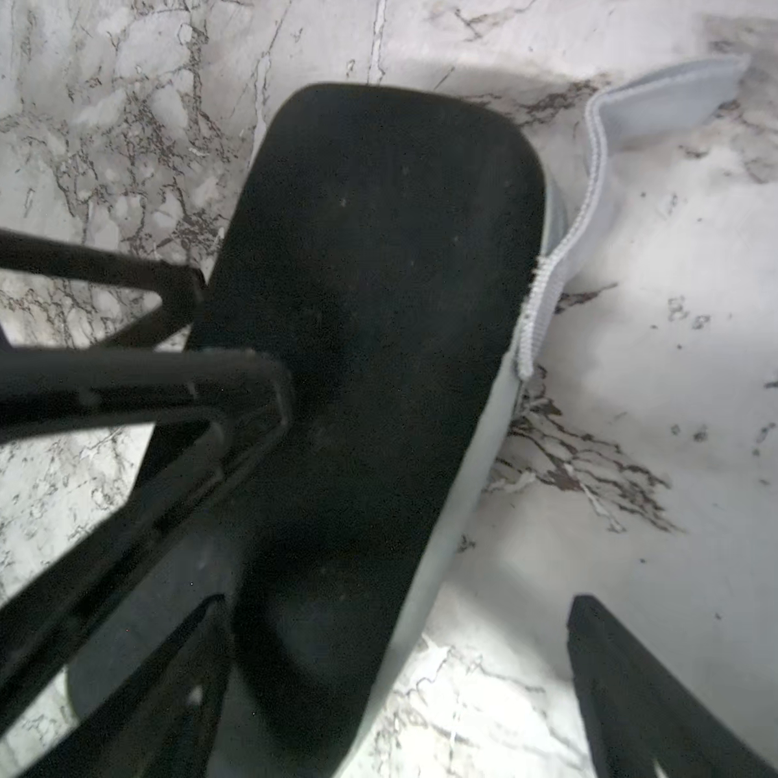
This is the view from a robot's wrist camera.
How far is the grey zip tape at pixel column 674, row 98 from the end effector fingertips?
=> 13.5 cm
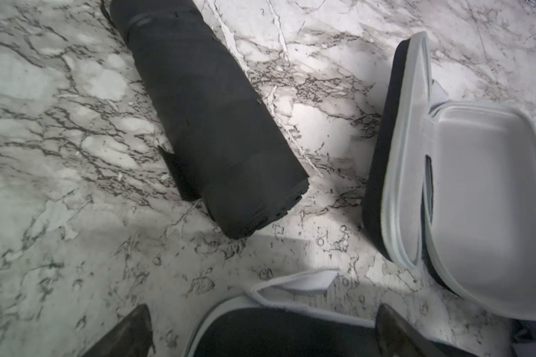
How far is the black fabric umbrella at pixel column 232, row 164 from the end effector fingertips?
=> 6.7 cm
